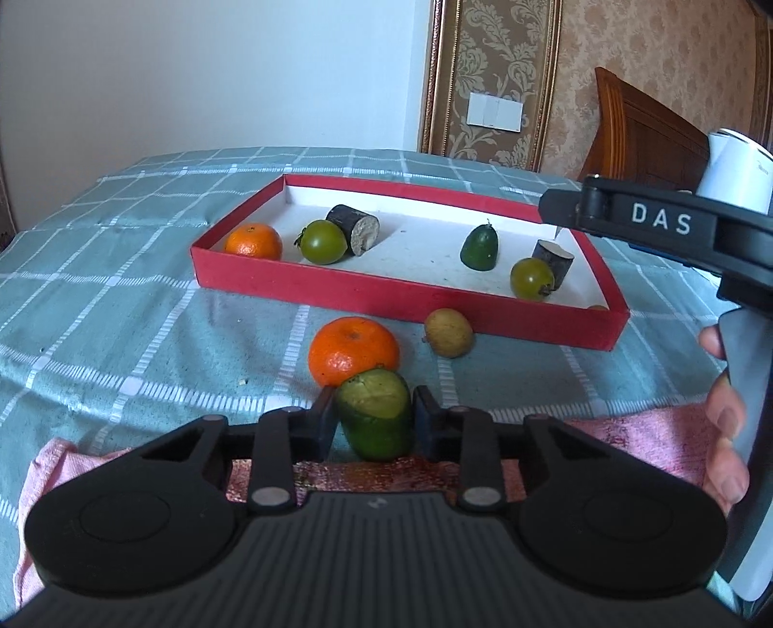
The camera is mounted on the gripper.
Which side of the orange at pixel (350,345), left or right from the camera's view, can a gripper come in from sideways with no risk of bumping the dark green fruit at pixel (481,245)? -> left
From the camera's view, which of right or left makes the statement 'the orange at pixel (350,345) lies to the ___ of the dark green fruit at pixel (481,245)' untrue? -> right
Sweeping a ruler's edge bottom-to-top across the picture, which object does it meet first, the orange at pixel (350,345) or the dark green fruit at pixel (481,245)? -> the orange
